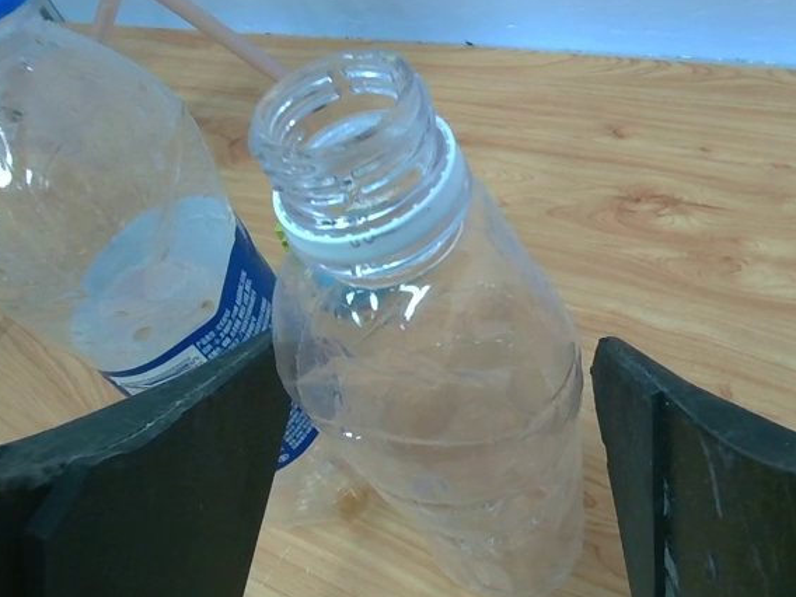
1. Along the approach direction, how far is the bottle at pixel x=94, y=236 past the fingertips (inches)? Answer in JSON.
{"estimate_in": 0.2}
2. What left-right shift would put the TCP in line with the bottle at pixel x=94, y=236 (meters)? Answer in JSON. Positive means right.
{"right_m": -0.073}
